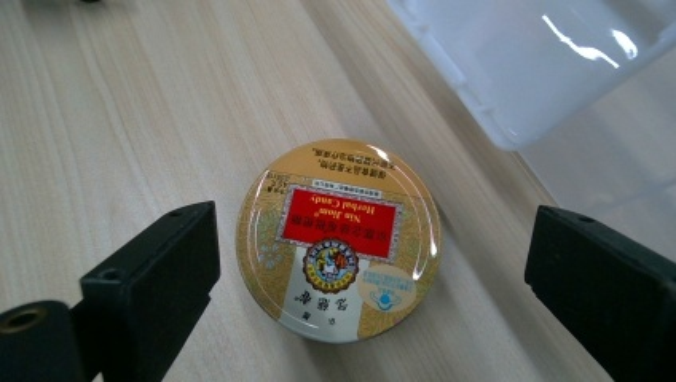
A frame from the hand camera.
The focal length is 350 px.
Q: Before I pick it up, is the small round tin wider than 0.1 meters?
A: no
